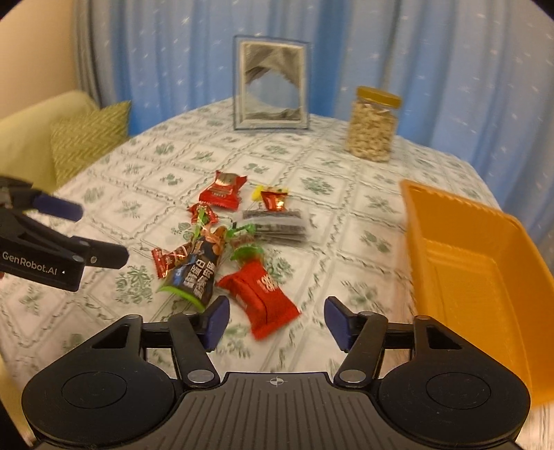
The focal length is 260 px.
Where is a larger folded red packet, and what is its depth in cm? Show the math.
Location: (260, 294)
Opposite edges: (238, 270), (280, 329)
Span in pixels = sqrt((280 - 238)^2 + (329 - 270)^2) = 72 px
Physical span ≈ 5.8 cm
Distance = focal length * physical span / span in pixels = 260 * 5.8 / 72 = 20.9 cm
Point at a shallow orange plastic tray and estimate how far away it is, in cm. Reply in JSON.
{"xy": [485, 277], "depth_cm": 25.6}
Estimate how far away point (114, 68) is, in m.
0.863
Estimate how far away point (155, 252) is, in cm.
23.2
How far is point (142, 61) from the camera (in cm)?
83.9
